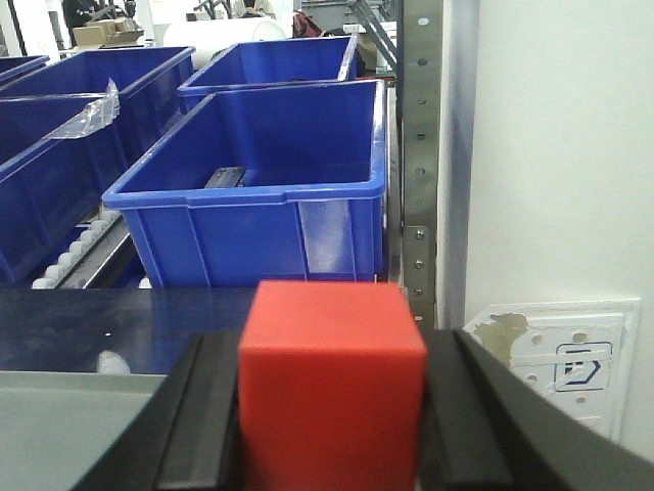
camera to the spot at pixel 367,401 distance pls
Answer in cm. 8.5 centimetres
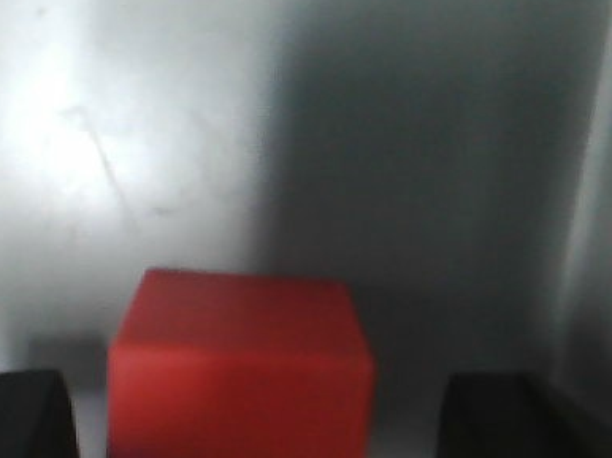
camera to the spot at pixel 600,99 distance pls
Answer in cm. 13.4 centimetres
